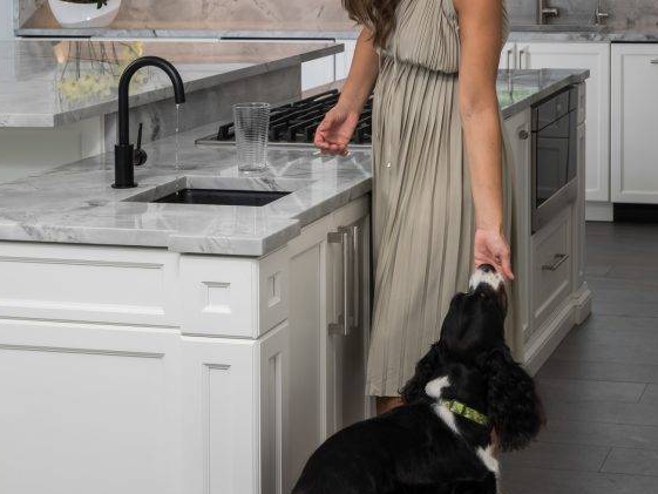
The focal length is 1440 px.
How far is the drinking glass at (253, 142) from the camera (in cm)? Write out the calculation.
Edge pixels: (251, 103), (251, 174)
Real size ~ 15.1 cm
Size in pixels = 174 - 103 = 71 px
Depth = focal length * real size / size in pixels = 1440 * 15.1 / 71 = 306.3 cm
